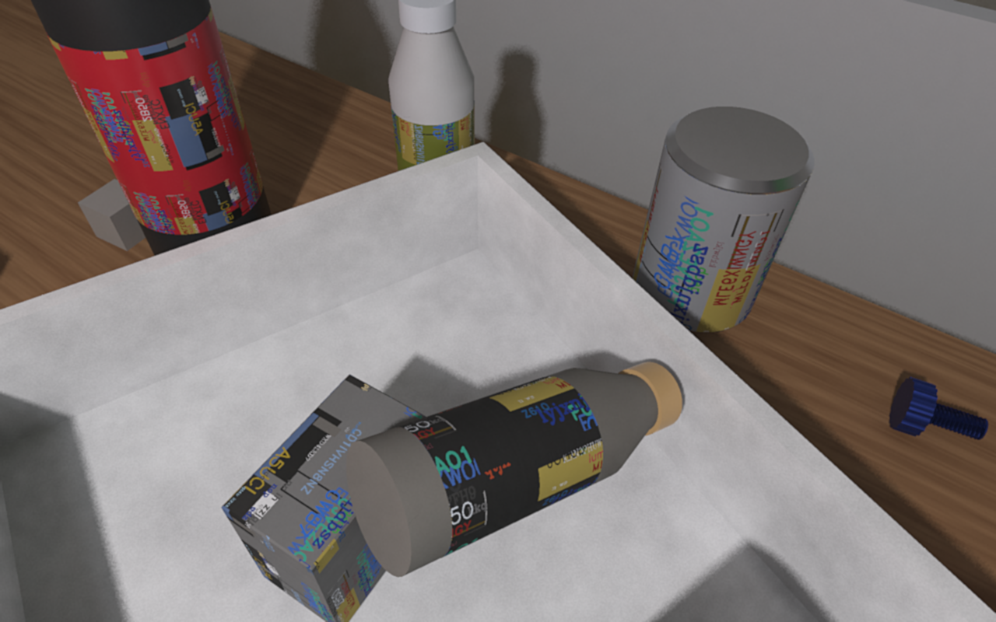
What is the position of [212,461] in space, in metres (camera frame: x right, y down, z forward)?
(-0.140, 0.074, 0.332)

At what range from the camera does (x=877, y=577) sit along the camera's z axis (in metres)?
0.246

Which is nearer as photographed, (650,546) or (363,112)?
(650,546)

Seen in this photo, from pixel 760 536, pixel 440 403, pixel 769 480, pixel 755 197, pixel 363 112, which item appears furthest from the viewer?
pixel 363 112

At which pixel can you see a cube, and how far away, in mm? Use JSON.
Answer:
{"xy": [112, 216], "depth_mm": 417}

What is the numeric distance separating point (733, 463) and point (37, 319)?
315mm

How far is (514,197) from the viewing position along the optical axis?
1.209 feet

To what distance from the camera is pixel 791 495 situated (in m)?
0.269

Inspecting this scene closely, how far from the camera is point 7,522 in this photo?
0.308 meters

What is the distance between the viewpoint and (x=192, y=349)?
14.26 inches

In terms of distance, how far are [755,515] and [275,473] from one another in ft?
0.664

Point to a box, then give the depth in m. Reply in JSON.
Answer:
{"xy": [316, 505], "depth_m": 0.245}

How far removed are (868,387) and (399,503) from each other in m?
0.290

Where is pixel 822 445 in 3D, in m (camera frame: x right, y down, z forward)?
(0.168, 0.070, 0.349)

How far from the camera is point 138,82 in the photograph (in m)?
0.320

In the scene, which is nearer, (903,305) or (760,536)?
(760,536)

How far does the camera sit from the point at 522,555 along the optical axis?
303 mm

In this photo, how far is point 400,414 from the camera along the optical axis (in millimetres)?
272

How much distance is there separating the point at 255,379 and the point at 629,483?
0.205 m
